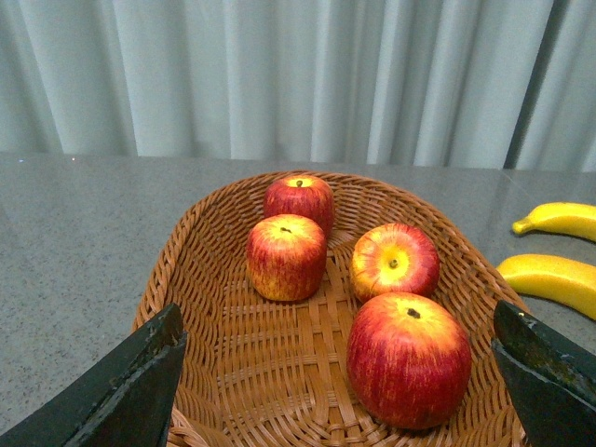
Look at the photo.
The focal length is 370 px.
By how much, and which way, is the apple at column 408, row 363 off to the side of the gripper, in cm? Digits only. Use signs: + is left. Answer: -4.7
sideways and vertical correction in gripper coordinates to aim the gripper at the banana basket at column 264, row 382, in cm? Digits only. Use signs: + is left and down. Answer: 3.1, 13.7
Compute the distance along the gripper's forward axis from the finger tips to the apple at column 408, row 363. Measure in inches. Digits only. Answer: 2.0
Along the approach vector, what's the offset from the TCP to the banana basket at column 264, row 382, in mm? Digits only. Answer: 81
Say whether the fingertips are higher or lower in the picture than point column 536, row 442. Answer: higher
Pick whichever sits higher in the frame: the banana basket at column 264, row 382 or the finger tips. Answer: the finger tips
